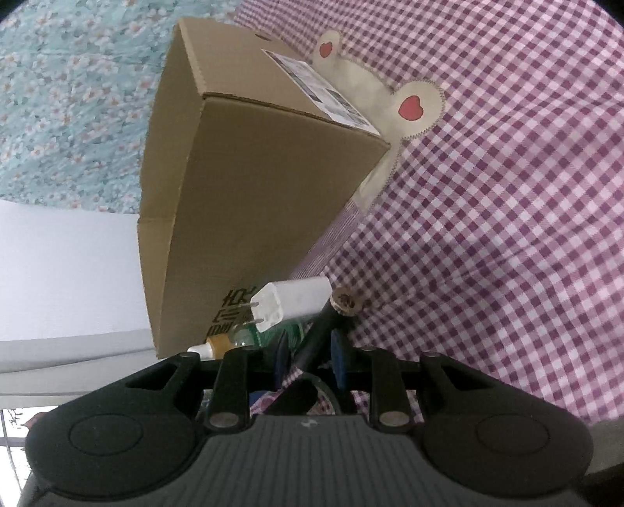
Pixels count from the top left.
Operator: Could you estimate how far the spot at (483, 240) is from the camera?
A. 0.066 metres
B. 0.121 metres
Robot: B
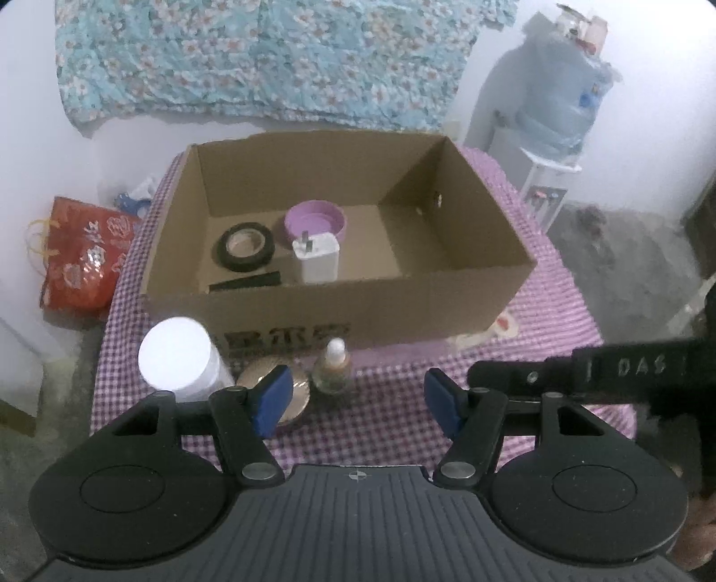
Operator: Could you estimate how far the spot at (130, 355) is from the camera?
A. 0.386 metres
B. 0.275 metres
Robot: B
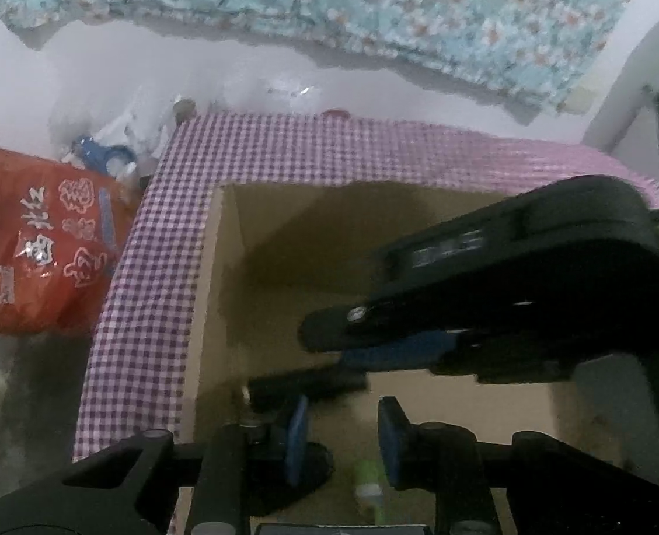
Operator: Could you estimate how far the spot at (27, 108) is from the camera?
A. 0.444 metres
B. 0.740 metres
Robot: B
